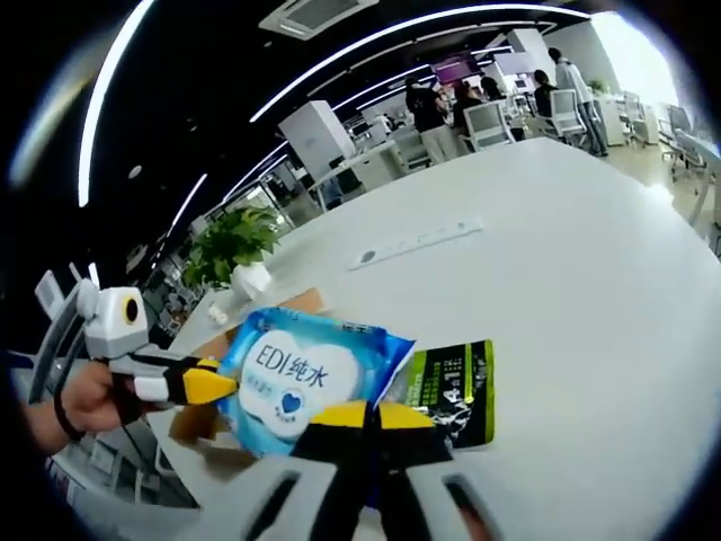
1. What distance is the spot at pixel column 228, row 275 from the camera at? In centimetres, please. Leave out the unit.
57.4
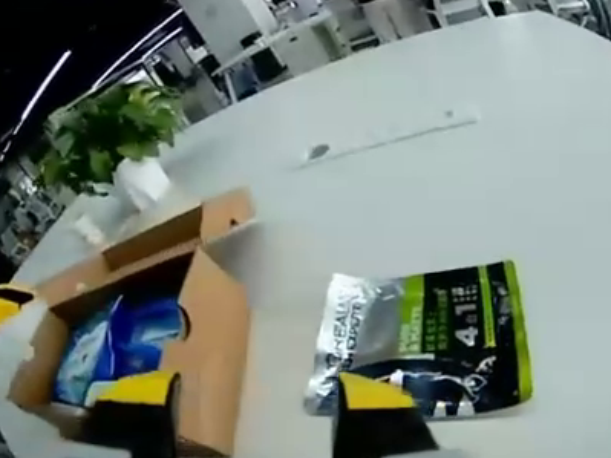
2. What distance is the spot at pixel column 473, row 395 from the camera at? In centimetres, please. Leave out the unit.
16.2
